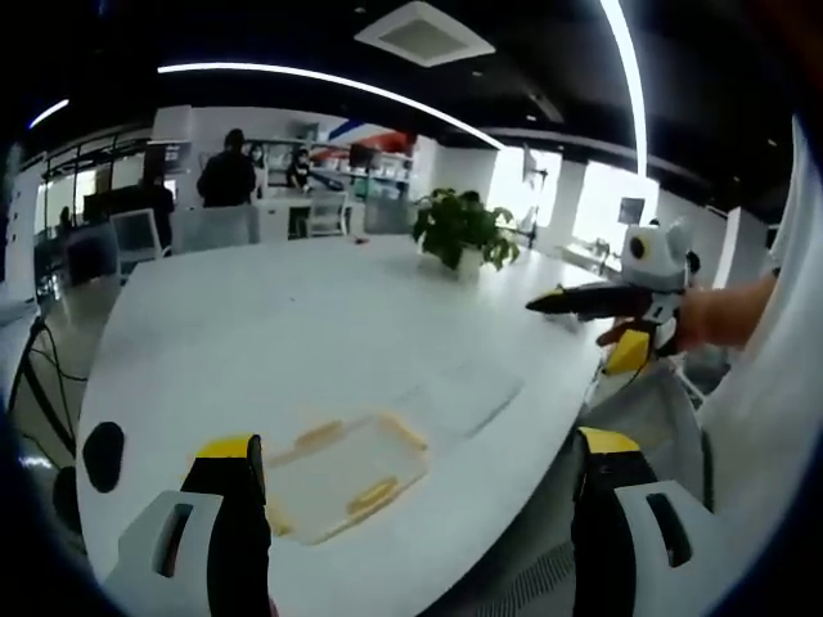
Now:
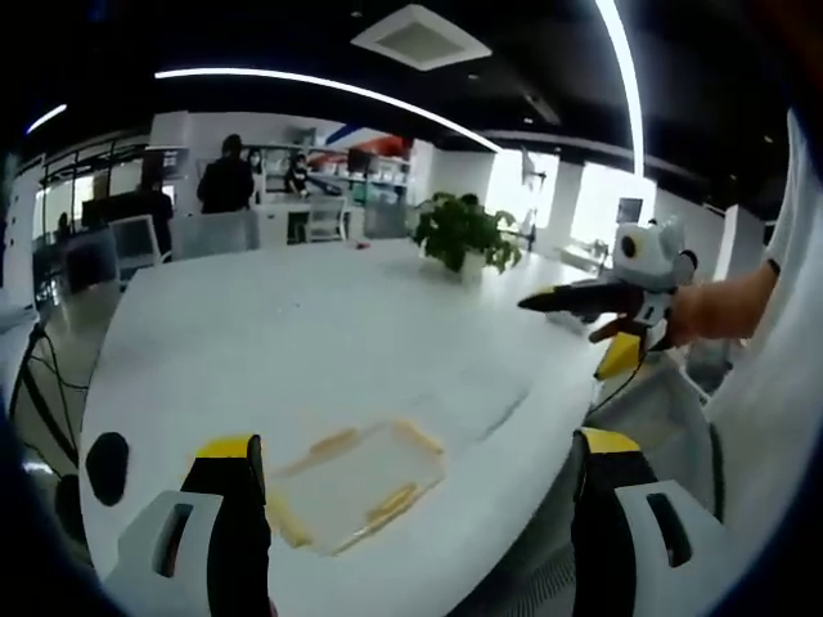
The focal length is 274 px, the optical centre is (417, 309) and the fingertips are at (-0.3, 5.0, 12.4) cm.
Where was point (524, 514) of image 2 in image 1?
[509, 512]
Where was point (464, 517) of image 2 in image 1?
[447, 513]
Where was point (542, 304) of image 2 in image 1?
[550, 305]
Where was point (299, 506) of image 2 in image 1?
[283, 497]
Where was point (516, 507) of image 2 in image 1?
[502, 505]
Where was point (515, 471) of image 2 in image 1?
[504, 469]
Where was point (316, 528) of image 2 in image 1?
[298, 518]
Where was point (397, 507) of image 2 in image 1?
[378, 500]
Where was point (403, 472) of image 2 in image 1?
[385, 466]
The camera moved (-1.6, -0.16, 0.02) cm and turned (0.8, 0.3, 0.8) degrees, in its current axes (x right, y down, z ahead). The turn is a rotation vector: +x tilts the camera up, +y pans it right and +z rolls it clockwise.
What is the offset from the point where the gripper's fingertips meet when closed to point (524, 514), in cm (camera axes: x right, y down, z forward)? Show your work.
In image 1: (509, 512)
Lens distortion: too large to triangulate
Estimated depth: about 21.9 cm
Right of the camera: about 11.6 cm
Down from the camera: about 22.4 cm
From the fingertips = (right, down, depth) - fingertips = (11.6, 22.4, 21.9) - (-0.3, 5.0, 12.4) = (11.9, 17.4, 9.5) cm
Between the fingers? no
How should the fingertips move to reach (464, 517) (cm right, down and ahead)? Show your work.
In image 1: (447, 513)
Lens distortion: too large to triangulate
Estimated depth: about 21.8 cm
Right of the camera: about 4.8 cm
Down from the camera: about 21.3 cm
From the fingertips = (right, down, depth) - fingertips = (4.8, 21.3, 21.8) - (-0.3, 5.0, 12.4) = (5.1, 16.3, 9.4) cm
Between the fingers? no
